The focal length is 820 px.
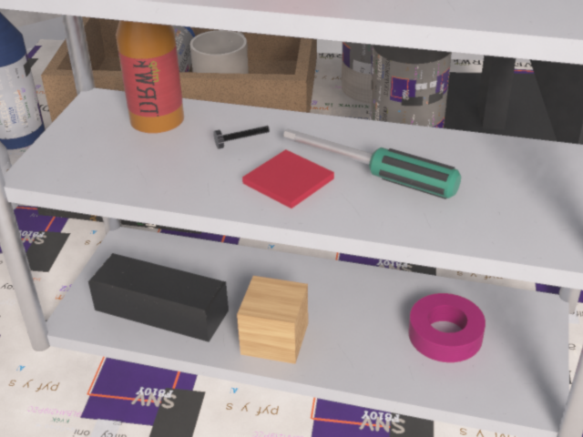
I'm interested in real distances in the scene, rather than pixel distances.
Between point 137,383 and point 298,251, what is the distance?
20.8 cm

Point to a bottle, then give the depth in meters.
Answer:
(4,77), 0.886 meters

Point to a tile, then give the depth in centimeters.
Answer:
[288,178], 58.4 centimeters

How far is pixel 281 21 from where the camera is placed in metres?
0.456

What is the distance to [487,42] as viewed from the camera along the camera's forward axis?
1.421 ft

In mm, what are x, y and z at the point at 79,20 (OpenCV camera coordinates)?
(-173, -161, 666)

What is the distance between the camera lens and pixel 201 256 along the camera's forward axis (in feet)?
2.507

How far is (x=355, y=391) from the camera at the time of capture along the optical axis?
2.081 ft

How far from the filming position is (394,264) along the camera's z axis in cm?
77.0

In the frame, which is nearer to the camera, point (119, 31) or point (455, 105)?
point (119, 31)

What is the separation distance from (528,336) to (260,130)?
0.278 meters

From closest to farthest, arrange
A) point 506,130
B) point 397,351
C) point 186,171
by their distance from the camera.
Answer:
point 186,171, point 397,351, point 506,130

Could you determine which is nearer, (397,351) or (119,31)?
(119,31)

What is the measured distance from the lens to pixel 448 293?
0.691 meters

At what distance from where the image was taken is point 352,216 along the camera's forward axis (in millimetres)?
558

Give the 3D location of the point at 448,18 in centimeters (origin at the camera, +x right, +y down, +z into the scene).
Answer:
(8.5, -10.8, 44.3)

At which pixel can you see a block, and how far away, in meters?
[159,296], 0.669 meters

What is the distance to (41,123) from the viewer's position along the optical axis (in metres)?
0.953

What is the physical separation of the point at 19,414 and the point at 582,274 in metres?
0.430

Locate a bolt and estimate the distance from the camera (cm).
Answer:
(237,135), 62.6 cm

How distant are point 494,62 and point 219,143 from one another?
0.397 meters
